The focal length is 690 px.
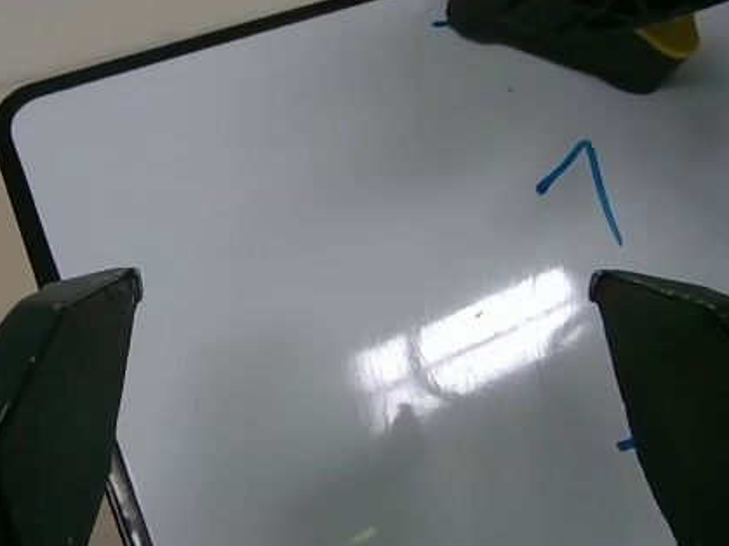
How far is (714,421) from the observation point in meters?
0.081

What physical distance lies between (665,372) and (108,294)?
0.239 feet

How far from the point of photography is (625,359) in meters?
0.102

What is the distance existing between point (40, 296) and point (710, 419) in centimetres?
8.0

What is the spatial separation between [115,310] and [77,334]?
17 millimetres

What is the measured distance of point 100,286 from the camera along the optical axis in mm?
88

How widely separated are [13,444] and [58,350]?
0.011 meters

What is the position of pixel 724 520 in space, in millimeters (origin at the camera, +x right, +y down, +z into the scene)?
(39, 27, 79)

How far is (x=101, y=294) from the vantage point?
8.6cm

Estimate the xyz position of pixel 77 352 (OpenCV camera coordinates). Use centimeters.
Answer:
(-3.3, 0.9, 7.7)

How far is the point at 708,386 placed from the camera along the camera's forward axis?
0.081 m

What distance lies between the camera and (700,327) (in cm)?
8.3

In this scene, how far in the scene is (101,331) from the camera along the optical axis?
0.087 meters

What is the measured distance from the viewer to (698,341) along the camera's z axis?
83 millimetres

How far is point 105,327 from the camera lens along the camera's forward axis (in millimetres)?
87

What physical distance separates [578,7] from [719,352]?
0.133 metres

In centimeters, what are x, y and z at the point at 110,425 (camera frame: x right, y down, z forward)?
(-3.7, 2.2, 9.8)
